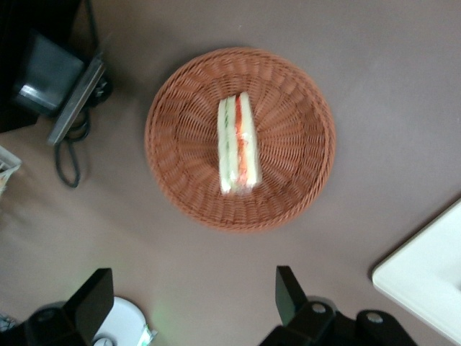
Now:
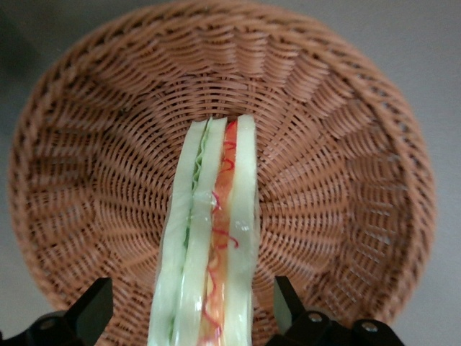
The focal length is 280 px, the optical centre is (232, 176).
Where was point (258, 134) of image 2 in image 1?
[250, 99]
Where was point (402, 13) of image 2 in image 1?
[308, 29]
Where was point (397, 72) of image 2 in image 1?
[312, 56]
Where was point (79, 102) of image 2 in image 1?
[170, 102]
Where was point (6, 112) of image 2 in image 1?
[129, 114]
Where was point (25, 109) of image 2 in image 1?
[151, 109]
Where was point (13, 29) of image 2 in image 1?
[130, 74]
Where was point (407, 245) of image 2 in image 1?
[325, 136]
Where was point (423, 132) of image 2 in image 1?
[332, 83]
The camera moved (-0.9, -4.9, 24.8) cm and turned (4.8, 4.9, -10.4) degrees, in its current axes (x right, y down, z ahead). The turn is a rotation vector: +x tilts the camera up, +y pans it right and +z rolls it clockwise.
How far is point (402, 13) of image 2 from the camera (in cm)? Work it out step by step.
Match in image 1: (308, 29)
Lens distortion: small
Without the rotation = (308, 29) rotated by (-4.8, -4.9, 10.4) degrees = (302, 73)
Disparity in x = 302 - 402 = -100 px
Pixels from centre = 302 - 232 = 70 px
Depth = (focal length · move right - pixels from centre · move ahead) / disparity = (280 · (-0.9) - 70 · 24.8) / (-100) = (-252 - 1736) / (-100) = -1988 / (-100) = 19.9 cm
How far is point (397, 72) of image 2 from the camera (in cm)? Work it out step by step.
Match in image 1: (312, 56)
Lens distortion: small
Without the rotation = (312, 56) rotated by (-4.8, -4.9, 10.4) degrees = (302, 98)
Disparity in x = 302 - 397 = -95 px
Pixels from centre = 302 - 232 = 70 px
Depth = (focal length · move right - pixels from centre · move ahead) / disparity = (280 · (-0.9) - 70 · 24.8) / (-95) = (-252 - 1736) / (-95) = -1988 / (-95) = 20.9 cm
